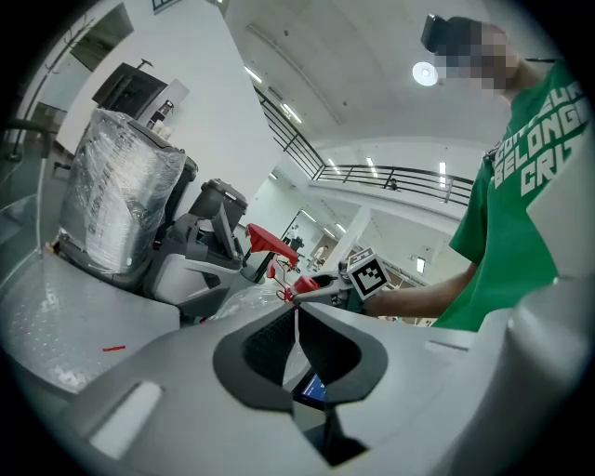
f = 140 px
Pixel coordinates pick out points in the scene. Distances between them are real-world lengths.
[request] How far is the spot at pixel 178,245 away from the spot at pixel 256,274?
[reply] Approximately 1.87 m.
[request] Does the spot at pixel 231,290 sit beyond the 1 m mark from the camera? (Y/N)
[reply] Y.
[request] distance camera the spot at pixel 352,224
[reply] Close to 2.87 m.
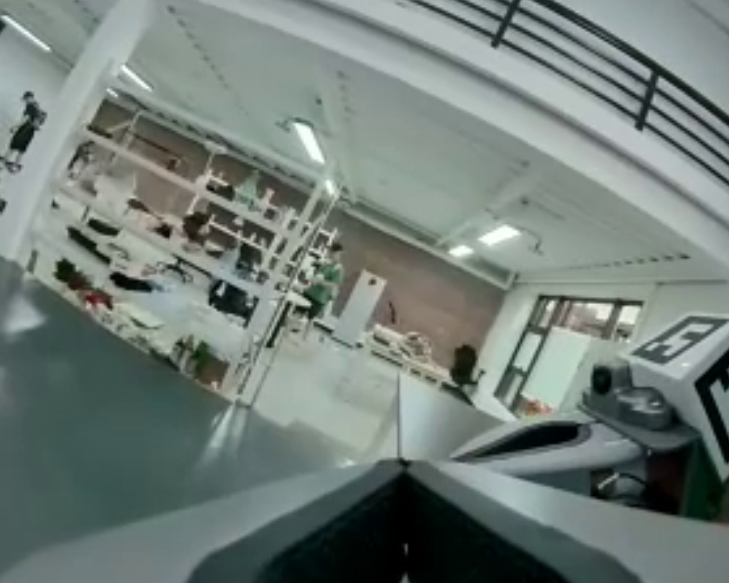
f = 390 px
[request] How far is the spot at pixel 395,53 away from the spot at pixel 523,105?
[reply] Approximately 0.91 m.
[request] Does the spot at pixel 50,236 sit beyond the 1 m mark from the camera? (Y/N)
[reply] Y.
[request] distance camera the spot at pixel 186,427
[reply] Close to 2.04 m.
